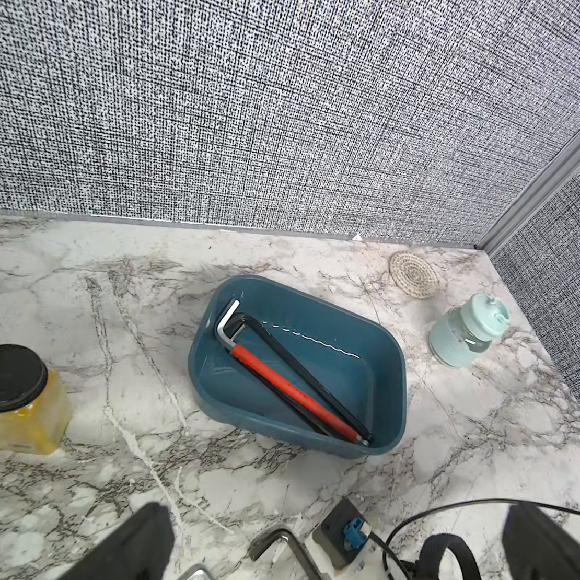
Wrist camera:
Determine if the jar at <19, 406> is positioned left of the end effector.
yes
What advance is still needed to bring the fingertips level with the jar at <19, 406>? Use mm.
About 122mm along the axis.
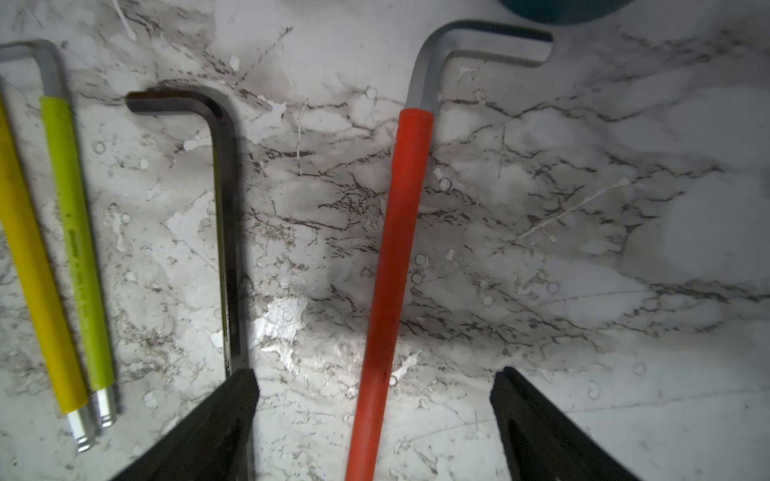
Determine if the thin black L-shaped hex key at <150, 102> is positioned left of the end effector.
yes
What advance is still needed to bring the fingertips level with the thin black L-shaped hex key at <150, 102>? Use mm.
About 58mm along the axis.
